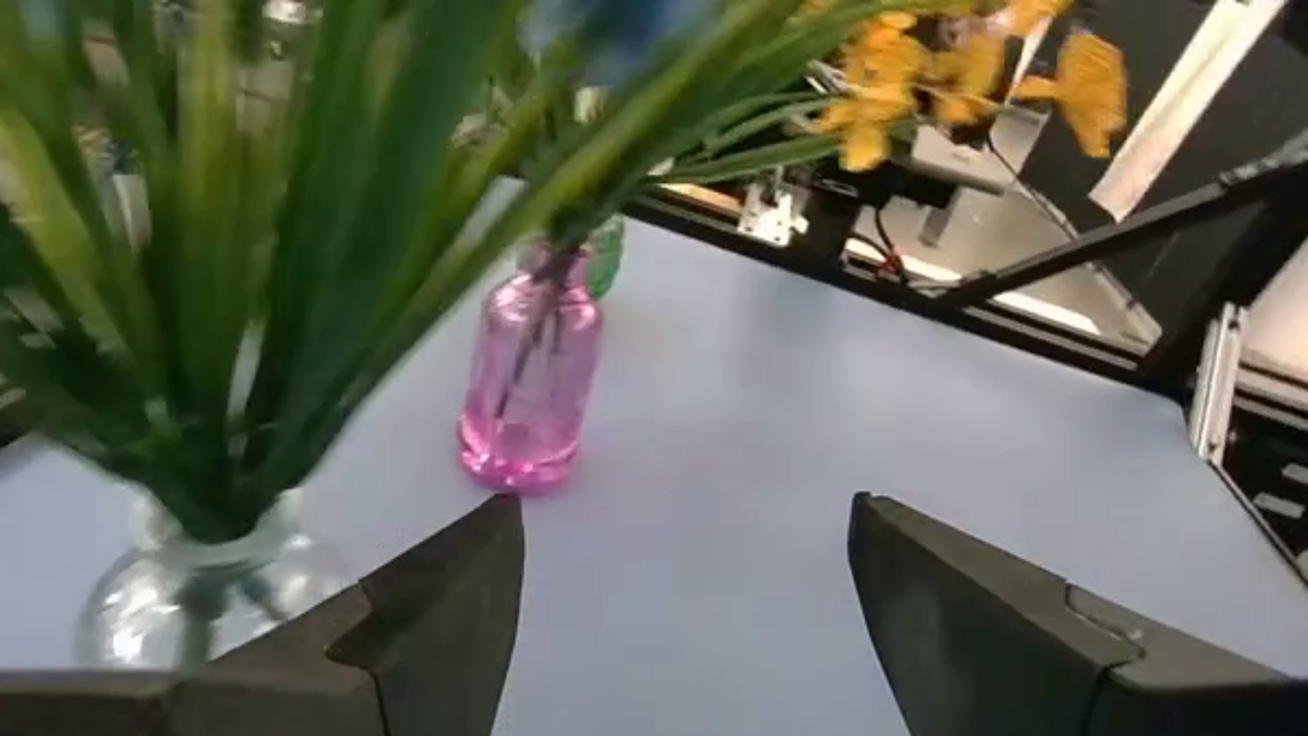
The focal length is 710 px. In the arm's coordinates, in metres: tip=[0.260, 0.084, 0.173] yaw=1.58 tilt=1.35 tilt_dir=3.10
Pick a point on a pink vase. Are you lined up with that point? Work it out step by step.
Pink vase: at (529, 394)
Going straight down, the gripper lands: below the picture
Offset right in the picture ≈ -0.030 m
Offset up in the picture ≈ 0.206 m
Picture right, in the arm's axes = (cos(yaw), sin(yaw)) = (cos(1.58), sin(1.58)) = (-0.009, 1.000)
Picture up, in the arm's axes = (-sin(yaw), cos(yaw)) = (-1.000, -0.009)
Move = offset right × picture right + offset up × picture up = -0.030 × (-0.009, 1.000) + 0.206 × (-1.000, -0.009) = (-0.206, -0.032) m
Goal = tip + move = (0.260, 0.084) + (-0.206, -0.032) = (0.054, 0.052) m
Length of the move = √((-0.206)² + (-0.032)²) = 0.208 m
Lined up (within 0.02 m)? 0.208 ≥ 0.02, so no
